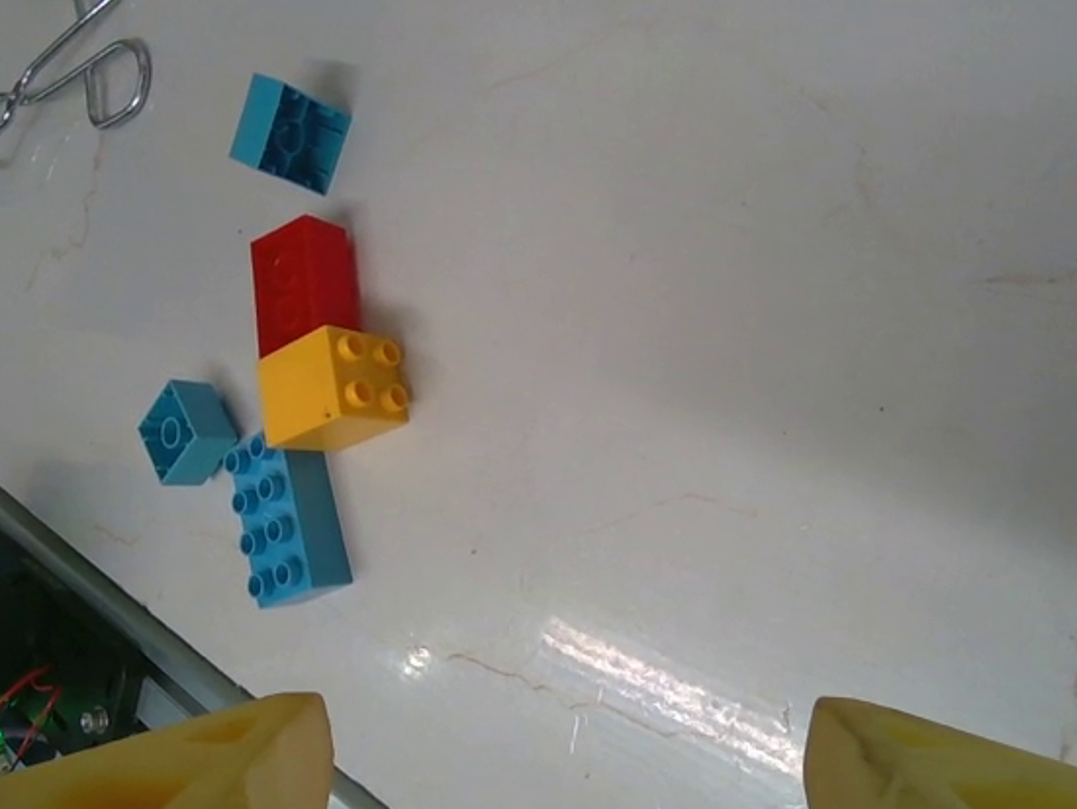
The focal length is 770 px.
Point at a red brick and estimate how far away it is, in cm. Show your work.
Position in the image: (304, 283)
Endpoints: (255, 288), (357, 281)
Size in the image = √((357 - 255)² + (288 - 281)²) = 102 px
Actual size ≈ 3.8 cm
Distance from the camera = focal length · actual size / size in the image = 770 · 3.8 / 102 = 28.7 cm
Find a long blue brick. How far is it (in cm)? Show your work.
Position in the image: (288, 518)
Endpoints: (242, 525), (336, 504)
Size in the image = √((336 - 242)² + (525 - 504)²) = 96 px
Actual size ≈ 3.7 cm
Distance from the camera = focal length · actual size / size in the image = 770 · 3.7 / 96 = 29.7 cm
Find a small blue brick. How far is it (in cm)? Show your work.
Position in the image: (290, 132)
Endpoints: (274, 175), (306, 94)
Size in the image = √((306 - 274)² + (175 - 94)²) = 87 px
Actual size ≈ 3.1 cm
Distance from the camera = focal length · actual size / size in the image = 770 · 3.1 / 87 = 27.4 cm
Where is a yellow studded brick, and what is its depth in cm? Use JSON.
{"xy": [337, 386], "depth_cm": 24.9}
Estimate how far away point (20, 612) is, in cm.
38.2
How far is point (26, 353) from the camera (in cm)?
43.5
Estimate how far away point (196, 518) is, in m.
0.339
